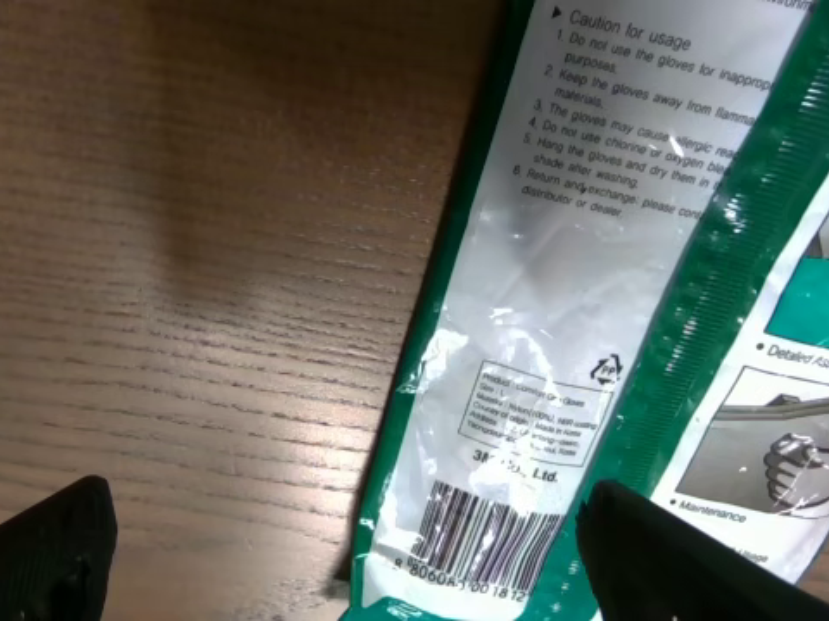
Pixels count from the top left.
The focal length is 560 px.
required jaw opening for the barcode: 3.5 cm
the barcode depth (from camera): 15.8 cm
